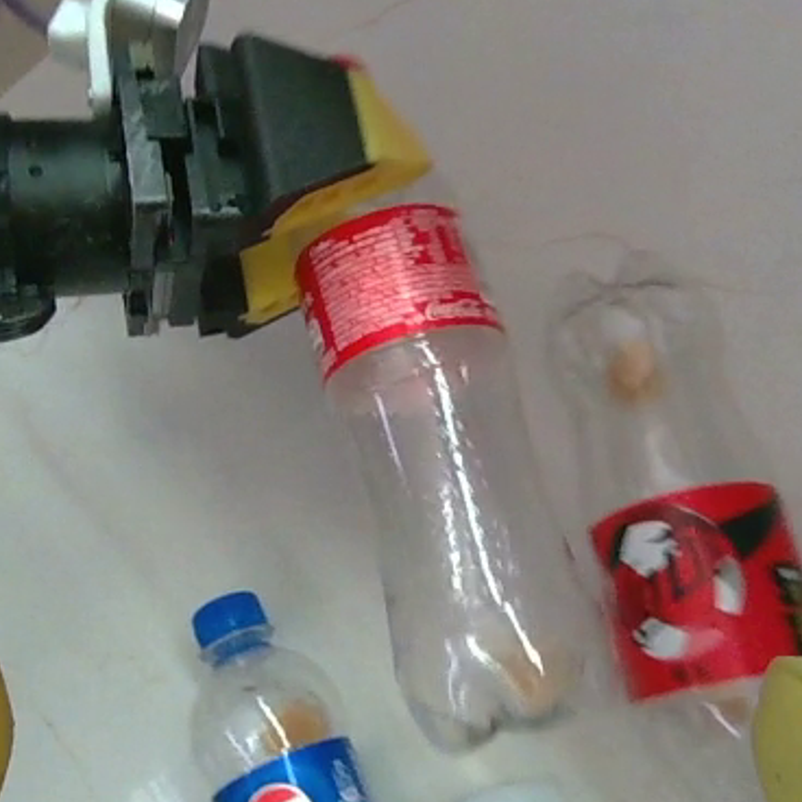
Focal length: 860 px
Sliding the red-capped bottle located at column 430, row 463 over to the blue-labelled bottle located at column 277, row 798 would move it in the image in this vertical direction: down.
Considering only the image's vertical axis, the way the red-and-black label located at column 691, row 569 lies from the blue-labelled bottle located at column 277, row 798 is up.
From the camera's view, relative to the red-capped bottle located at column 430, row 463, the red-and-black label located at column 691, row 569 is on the right.
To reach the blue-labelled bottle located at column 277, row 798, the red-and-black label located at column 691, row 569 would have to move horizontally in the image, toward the left.
